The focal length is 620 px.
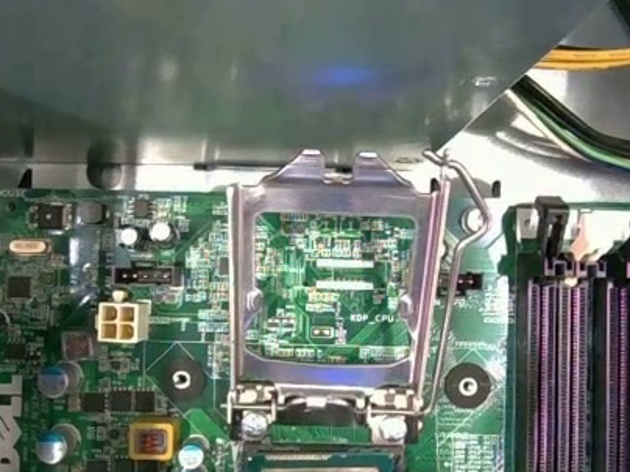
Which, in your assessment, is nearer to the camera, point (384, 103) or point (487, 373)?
point (384, 103)

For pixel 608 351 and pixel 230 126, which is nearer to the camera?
pixel 230 126

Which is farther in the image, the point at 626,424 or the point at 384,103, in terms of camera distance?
the point at 626,424

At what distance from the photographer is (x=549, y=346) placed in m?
0.160

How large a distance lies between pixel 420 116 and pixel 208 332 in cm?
7.9

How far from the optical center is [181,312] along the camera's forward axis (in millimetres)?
160

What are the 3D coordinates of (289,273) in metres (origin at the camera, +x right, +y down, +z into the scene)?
(-0.007, 0.010, 0.162)

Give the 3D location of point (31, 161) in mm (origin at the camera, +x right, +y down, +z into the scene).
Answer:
(-78, -21, 167)

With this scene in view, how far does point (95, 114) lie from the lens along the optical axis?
121mm

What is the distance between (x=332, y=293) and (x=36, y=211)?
0.082m

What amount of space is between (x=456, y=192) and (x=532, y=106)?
28mm

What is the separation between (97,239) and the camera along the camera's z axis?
161mm

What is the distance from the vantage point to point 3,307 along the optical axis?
15.9 cm

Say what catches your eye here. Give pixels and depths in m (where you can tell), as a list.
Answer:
- socket (318, 463): 0.152 m
- mobo (21, 357): 0.157 m
- metal load plate (248, 293): 0.157 m
- wire lever (453, 282)

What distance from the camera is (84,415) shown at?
6.17 inches

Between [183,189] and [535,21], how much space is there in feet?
0.356

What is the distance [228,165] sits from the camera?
0.168m

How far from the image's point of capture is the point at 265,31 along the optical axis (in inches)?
3.22
